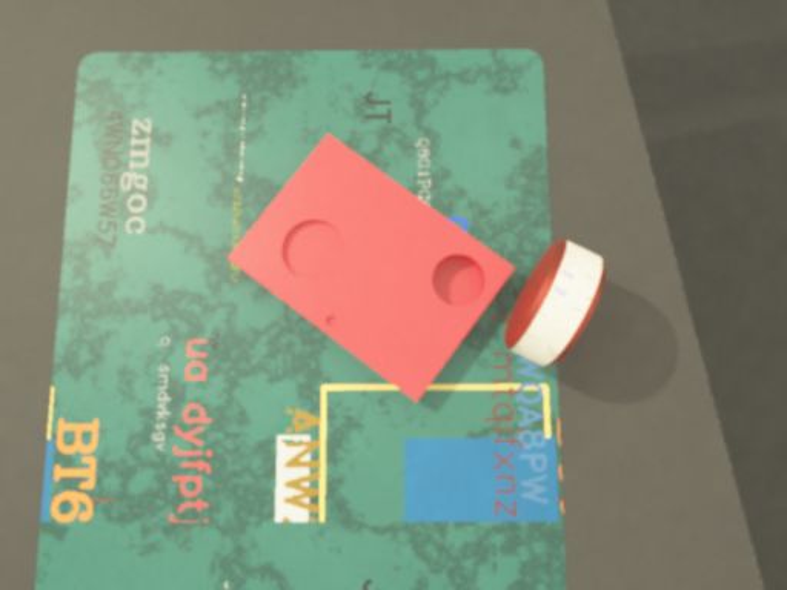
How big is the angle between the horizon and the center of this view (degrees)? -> Approx. 82 deg.
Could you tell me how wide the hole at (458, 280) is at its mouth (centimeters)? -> Approx. 4 cm.
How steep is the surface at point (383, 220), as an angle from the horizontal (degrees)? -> Approx. 0 deg.
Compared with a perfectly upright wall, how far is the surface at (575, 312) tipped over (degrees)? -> Approx. 78 deg.
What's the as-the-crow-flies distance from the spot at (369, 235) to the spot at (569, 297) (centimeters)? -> Approx. 15 cm.
